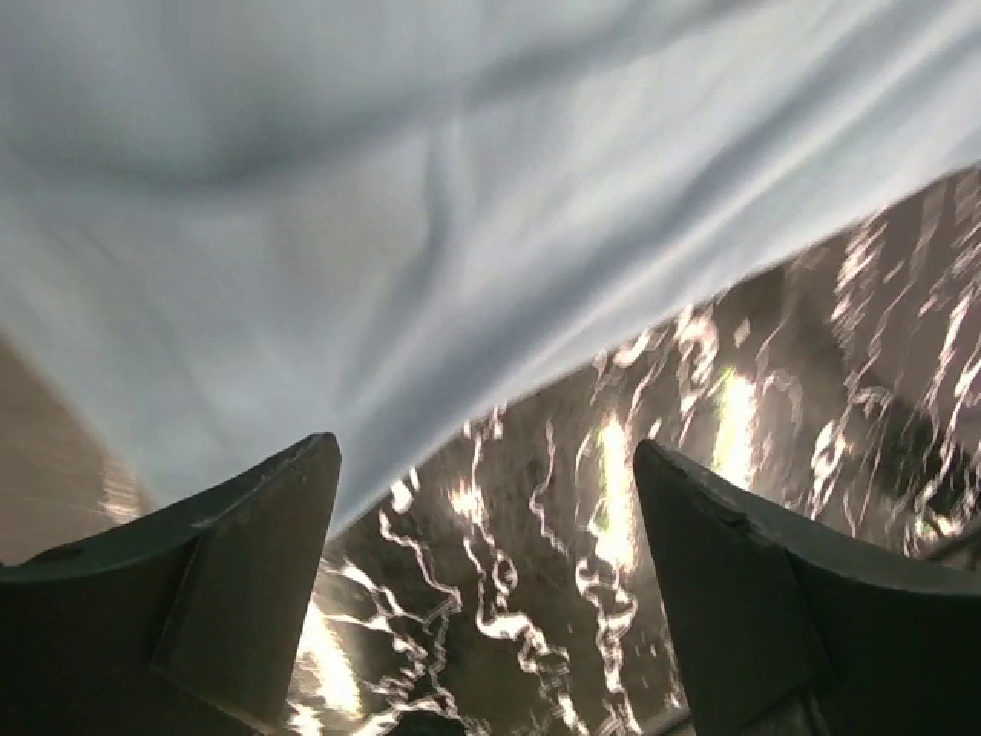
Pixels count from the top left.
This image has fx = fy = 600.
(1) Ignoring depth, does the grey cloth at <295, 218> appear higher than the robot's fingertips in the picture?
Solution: Yes.
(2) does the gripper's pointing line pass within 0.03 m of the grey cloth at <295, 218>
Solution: no
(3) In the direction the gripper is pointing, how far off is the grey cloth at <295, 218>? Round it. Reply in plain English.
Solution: Along the tool axis, the grey cloth at <295, 218> sits beyond the tool tip by 0.06 m.
